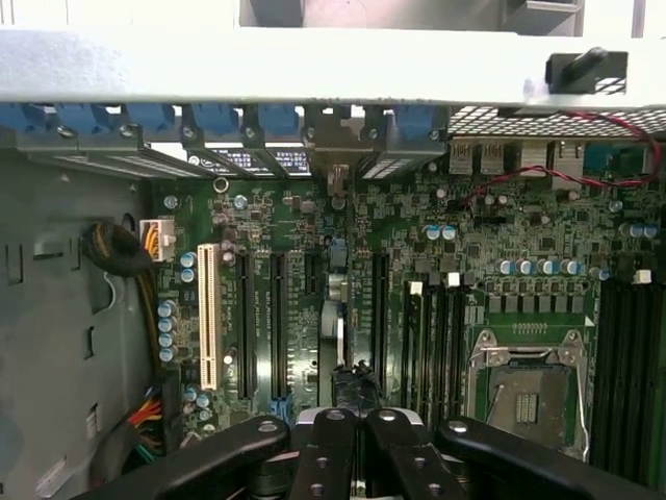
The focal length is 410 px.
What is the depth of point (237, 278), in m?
0.245
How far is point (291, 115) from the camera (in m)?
0.125
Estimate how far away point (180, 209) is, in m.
0.244
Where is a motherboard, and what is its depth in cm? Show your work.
Pixel: (465, 297)
Edges: (158, 278), (651, 310)
Span in the image = √((651 - 158)² + (310 - 278)²) = 494 px
Actual span ≈ 30.5 cm
Depth = focal length × actual span / span in the image = 410 × 30.5 / 494 = 25.3 cm
